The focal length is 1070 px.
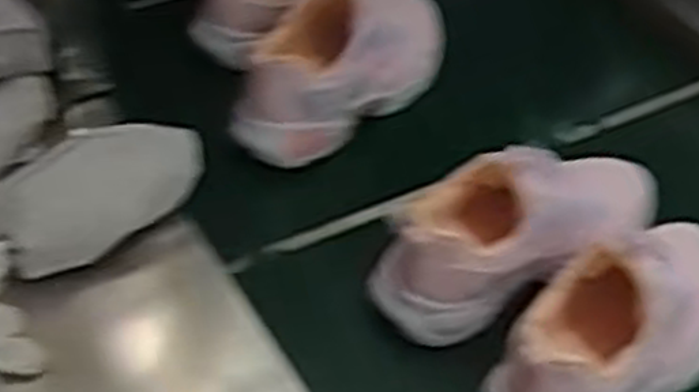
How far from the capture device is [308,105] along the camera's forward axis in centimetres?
79.2

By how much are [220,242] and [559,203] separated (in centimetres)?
23.2

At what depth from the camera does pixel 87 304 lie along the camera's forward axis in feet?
2.190

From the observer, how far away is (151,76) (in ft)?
2.912

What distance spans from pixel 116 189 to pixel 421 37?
305 mm

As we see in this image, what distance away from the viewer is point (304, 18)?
0.819 meters

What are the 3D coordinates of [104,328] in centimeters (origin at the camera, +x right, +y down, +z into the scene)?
(-14.8, 8.0, 65.7)

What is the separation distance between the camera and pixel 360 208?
0.767m

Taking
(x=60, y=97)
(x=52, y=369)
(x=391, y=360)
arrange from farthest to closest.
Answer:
(x=60, y=97), (x=391, y=360), (x=52, y=369)

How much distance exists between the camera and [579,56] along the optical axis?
964 millimetres

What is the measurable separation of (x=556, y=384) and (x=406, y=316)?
0.395 ft

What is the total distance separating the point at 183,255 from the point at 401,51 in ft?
0.867

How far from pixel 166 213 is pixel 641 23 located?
0.526m

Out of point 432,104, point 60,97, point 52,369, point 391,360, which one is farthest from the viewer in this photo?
point 432,104

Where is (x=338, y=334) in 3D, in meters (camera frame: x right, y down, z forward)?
(-0.007, 0.093, 0.727)

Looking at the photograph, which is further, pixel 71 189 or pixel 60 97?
pixel 60 97

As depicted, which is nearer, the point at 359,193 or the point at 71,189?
the point at 71,189

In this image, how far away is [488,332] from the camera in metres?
0.690

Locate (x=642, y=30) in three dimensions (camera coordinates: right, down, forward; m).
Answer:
(0.276, -0.156, 0.989)

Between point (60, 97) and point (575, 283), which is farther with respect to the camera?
point (60, 97)

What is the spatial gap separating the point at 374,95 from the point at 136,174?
0.728 feet

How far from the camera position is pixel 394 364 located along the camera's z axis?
70.6 cm

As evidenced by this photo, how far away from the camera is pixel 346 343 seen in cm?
72.2
